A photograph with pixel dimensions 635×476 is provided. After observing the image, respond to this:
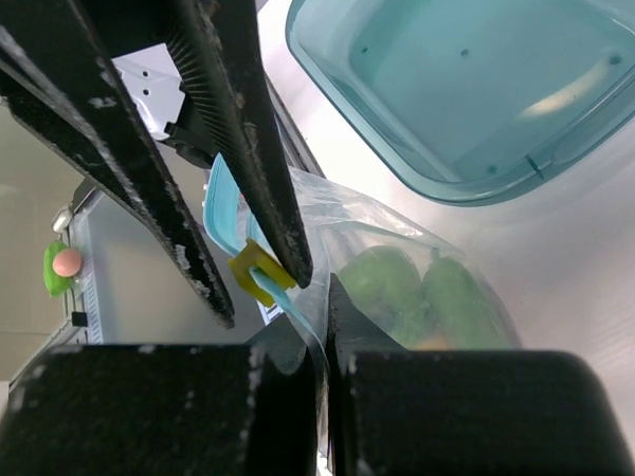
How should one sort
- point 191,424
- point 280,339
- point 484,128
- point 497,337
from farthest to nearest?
point 484,128
point 497,337
point 280,339
point 191,424

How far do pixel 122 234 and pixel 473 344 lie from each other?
2.148 ft

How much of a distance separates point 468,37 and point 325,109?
18.5 cm

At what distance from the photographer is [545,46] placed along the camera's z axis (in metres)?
0.373

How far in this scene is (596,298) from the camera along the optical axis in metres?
0.306

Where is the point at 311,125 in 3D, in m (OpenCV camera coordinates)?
(-0.007, -0.146, 0.536)

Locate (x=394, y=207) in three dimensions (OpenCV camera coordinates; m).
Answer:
(0.080, -0.032, 0.431)

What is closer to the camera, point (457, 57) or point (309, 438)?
point (309, 438)

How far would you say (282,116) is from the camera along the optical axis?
1.883ft

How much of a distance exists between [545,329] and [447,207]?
0.138 m

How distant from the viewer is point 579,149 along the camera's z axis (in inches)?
10.74

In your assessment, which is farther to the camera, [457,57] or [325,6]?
[325,6]

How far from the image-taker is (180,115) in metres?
0.438

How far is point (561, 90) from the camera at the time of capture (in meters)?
0.355

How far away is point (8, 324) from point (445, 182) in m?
1.771

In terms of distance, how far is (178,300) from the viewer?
2.022 ft

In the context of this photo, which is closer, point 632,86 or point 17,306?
point 632,86

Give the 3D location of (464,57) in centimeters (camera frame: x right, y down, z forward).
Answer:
(15.2, -18.7, 42.2)

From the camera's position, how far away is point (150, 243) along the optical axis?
27.58 inches

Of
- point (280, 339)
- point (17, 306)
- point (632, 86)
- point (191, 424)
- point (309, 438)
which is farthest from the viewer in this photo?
point (17, 306)

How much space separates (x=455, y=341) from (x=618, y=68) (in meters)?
0.263

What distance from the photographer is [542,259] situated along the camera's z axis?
0.335 metres

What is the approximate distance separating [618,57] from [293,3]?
1.127 ft
